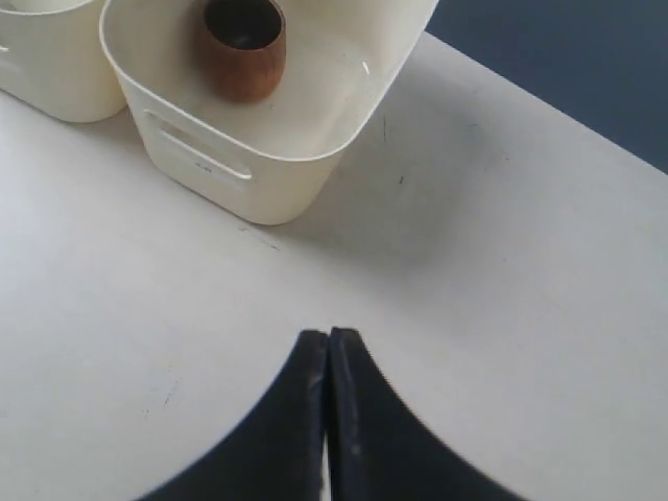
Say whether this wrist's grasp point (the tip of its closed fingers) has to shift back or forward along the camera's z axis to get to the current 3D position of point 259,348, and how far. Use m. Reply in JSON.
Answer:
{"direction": "forward", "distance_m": 0.293}

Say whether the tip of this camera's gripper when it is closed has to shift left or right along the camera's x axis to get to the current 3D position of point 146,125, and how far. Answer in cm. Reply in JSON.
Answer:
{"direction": "left", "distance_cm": 12.9}

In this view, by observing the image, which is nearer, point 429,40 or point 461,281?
point 461,281

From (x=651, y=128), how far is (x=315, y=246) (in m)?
0.37

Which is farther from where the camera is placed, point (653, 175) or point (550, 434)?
point (653, 175)

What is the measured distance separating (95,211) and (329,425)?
385 mm

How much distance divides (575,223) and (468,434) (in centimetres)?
23.6

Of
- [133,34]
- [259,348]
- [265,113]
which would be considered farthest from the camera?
[265,113]

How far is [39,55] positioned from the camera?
34.6 centimetres

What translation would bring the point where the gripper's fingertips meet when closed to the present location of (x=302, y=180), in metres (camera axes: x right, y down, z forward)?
(-0.020, -0.065, 0.227)

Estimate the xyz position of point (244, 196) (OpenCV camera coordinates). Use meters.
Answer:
(-0.067, -0.025, 0.391)

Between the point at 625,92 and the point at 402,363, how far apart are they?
13.81 inches

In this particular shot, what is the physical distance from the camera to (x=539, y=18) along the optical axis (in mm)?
497

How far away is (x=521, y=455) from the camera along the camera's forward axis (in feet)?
1.39

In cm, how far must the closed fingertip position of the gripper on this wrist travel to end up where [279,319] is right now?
31.1

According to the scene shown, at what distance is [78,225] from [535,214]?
1.363 feet

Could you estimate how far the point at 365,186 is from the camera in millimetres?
484

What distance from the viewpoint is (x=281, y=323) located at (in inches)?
16.70

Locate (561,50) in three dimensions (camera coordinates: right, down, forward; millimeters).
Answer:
(225, -176, 513)

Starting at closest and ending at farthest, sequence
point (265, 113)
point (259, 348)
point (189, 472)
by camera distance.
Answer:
point (189, 472) < point (259, 348) < point (265, 113)

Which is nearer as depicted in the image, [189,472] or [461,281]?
[189,472]

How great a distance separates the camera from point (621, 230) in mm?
523

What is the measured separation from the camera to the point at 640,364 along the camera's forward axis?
1.559 ft

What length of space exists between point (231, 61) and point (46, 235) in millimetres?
202

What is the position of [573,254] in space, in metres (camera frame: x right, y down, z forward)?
(0.233, 0.024, 0.502)

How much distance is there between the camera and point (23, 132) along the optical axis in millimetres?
438

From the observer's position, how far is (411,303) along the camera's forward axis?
1.484 feet
